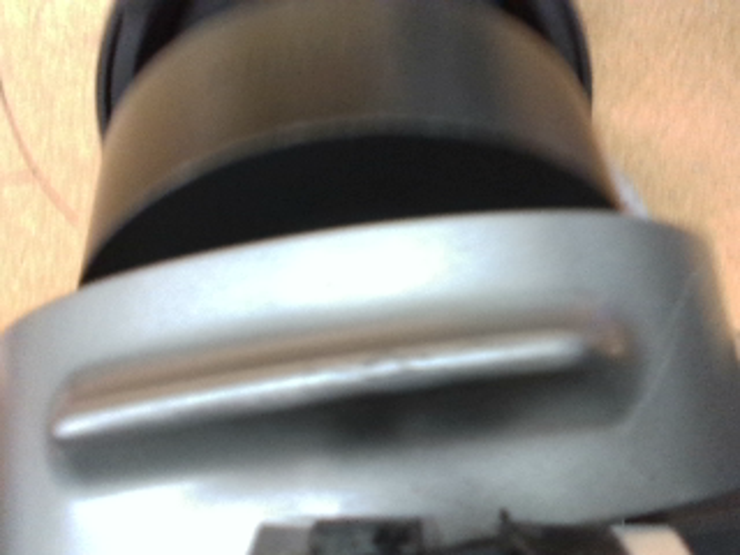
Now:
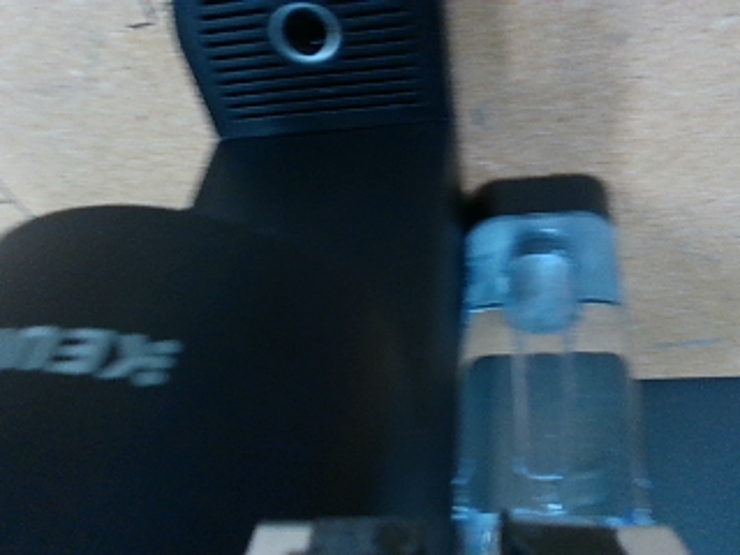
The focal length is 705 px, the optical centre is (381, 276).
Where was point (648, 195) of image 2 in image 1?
[619, 131]
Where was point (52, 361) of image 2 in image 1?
out of view
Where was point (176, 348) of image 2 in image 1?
out of view
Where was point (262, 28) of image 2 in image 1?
out of view
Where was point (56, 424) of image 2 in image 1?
out of view
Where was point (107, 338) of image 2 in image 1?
out of view
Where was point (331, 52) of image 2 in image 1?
out of view
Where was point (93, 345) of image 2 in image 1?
out of view
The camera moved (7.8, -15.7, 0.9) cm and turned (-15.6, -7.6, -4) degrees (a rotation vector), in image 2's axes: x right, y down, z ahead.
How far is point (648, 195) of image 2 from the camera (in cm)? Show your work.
Same point in image 1: (619, 131)
Lens distortion: small
Without the rotation = (619, 131) rotated by (15.6, 7.6, 4) degrees = (779, -79)
Disparity in y = -79 - 195 = -274 px
Pixels from centre = -79 - 276 = -355 px
Depth = (focal length × move down - pixels from centre × move ahead) / disparity = (705 × (-15.7) - (-355) × 0.9) / (-274) = (-11068.5 - (-319.5)) / (-274) = -10749 / (-274) = 39.2 cm
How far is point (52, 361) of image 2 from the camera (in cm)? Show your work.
Same point in image 1: out of view, so can't triangulate
Depth ≈ 12.9 cm
